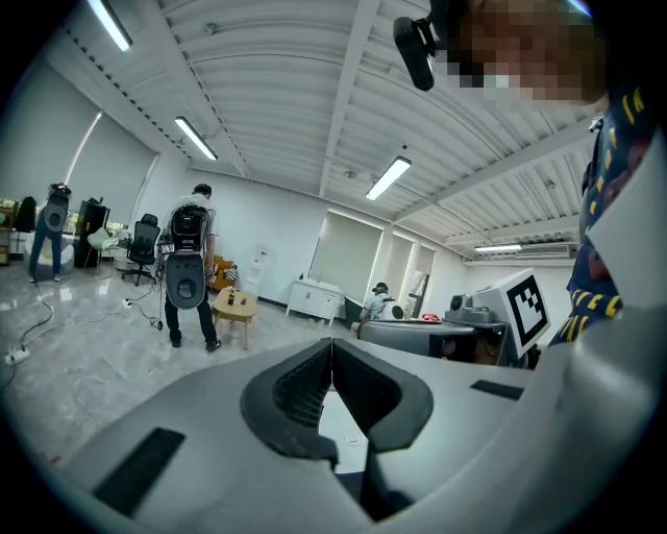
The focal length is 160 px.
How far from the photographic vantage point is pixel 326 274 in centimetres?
386.7

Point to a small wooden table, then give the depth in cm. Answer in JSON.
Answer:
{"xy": [235, 306], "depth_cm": 166.1}

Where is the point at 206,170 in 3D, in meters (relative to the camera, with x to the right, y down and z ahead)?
(-3.211, -2.428, 3.121)

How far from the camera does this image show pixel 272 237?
3557 mm

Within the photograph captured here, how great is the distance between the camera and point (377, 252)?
13.399 ft

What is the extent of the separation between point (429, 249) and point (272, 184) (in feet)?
15.801

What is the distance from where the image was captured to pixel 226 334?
68.32 inches

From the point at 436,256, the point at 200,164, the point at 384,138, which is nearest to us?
the point at 384,138

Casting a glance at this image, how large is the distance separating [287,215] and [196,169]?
9.838 feet

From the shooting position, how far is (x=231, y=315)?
1.482 m

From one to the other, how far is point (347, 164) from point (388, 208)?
178.6 centimetres

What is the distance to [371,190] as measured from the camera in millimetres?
2479

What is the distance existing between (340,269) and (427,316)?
8.640 feet

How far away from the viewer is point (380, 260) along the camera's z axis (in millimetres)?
4088

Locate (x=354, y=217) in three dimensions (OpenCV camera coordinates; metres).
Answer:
(0.642, -1.196, 3.964)

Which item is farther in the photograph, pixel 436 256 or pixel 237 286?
pixel 436 256

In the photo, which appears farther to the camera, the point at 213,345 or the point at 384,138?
the point at 384,138

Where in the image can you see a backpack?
[188, 274]

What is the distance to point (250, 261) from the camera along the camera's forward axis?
11.345ft
